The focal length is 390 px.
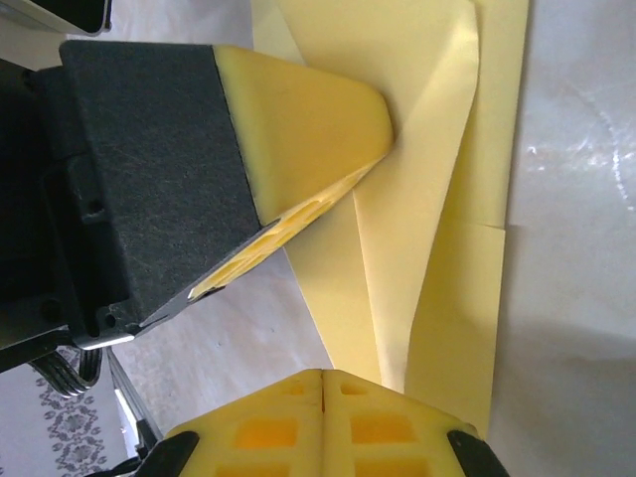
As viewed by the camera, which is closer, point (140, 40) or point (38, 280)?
point (38, 280)

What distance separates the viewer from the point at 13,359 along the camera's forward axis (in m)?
0.085

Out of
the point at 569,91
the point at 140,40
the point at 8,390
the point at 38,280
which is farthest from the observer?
the point at 8,390

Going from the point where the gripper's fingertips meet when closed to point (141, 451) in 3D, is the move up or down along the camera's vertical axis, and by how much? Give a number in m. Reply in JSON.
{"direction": "down", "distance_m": 0.217}

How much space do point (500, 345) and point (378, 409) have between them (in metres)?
0.033

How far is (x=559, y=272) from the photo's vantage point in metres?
0.072

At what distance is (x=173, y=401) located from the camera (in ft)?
1.131

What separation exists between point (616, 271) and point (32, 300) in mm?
119

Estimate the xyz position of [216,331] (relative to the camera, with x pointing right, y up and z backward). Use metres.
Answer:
(-0.058, -0.051, -0.224)

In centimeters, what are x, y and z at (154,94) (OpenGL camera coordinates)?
(-3.1, 2.8, -7.4)

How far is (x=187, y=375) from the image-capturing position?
28.9cm

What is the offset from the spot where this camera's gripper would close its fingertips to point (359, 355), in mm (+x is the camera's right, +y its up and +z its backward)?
(12, 0, -31)

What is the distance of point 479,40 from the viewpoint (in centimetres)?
7.6

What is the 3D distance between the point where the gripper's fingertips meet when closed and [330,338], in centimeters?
4.2

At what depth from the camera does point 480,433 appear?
92 mm

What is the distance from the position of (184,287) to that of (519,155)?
7.0cm

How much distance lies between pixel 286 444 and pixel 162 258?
1.63 inches

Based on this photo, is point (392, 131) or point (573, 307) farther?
point (392, 131)

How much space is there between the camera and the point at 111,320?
88 millimetres

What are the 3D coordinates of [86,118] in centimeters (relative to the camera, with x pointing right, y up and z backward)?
(-4.5, 2.4, -7.6)

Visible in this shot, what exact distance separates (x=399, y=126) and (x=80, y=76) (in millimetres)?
69

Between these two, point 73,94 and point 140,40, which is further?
point 140,40

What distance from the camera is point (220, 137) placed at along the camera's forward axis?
0.074 metres

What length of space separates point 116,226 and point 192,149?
0.071ft

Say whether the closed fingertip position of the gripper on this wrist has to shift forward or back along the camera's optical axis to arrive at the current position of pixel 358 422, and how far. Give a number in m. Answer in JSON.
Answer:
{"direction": "back", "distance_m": 0.023}

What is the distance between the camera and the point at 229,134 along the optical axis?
74 mm

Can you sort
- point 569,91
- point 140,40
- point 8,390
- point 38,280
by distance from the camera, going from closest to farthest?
1. point 569,91
2. point 38,280
3. point 140,40
4. point 8,390
